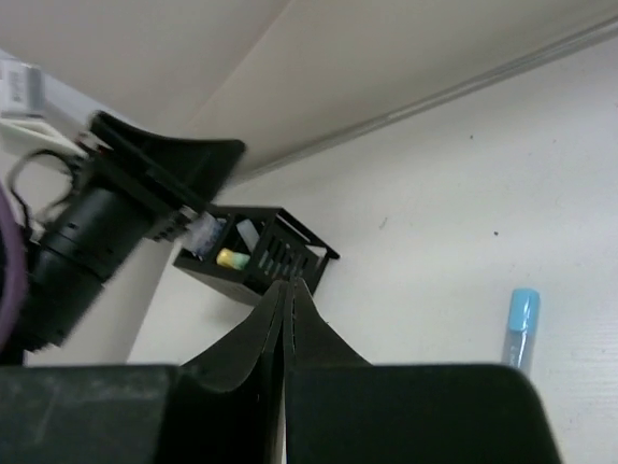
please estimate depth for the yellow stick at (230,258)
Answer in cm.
54.3 centimetres or so.
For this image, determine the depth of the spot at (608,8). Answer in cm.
About 53.0 centimetres from the camera.
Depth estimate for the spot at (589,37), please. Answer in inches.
It's 21.0 inches away.
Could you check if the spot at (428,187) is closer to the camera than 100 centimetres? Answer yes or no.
Yes
